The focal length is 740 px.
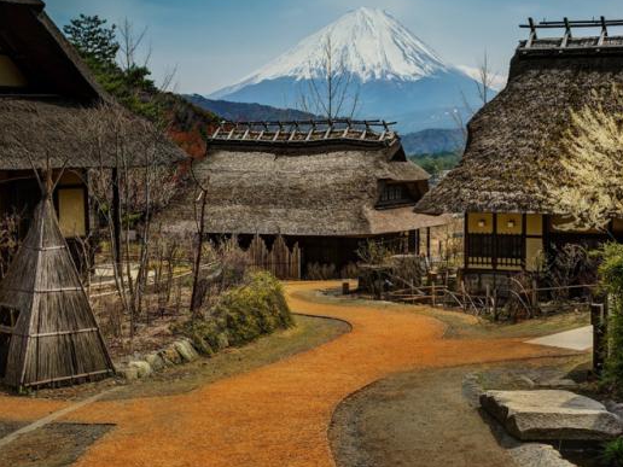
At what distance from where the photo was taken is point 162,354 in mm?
13332

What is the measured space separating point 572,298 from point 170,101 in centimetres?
2763

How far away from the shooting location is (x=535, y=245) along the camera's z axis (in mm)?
21523

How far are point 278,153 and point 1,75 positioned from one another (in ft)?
56.3

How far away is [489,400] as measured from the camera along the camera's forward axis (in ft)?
32.5

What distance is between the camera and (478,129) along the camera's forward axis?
913 inches

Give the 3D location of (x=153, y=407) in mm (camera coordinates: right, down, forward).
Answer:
(-2244, 2477, 10773)

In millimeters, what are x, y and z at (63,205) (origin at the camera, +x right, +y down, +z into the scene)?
(-6589, -745, 19978)

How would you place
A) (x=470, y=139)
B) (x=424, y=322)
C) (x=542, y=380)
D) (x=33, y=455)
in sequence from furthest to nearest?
(x=470, y=139), (x=424, y=322), (x=542, y=380), (x=33, y=455)

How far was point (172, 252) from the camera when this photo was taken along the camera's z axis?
53.9ft

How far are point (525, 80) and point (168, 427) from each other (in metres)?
18.0

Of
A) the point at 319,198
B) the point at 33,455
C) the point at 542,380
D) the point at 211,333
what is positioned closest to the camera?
the point at 33,455

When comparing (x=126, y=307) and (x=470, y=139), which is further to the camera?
(x=470, y=139)

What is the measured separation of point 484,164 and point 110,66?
84.8 ft

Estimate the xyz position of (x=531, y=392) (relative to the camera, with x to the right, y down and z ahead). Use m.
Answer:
(2.98, 2.15, 10.04)

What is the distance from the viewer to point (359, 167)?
32000 mm

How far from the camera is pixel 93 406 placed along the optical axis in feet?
35.5

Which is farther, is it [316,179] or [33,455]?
[316,179]

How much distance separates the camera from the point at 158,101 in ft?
130

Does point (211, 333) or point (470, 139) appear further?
point (470, 139)

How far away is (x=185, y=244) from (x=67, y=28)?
30293 mm

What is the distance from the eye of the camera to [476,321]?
1855 centimetres

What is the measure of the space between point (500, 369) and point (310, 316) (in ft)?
26.0
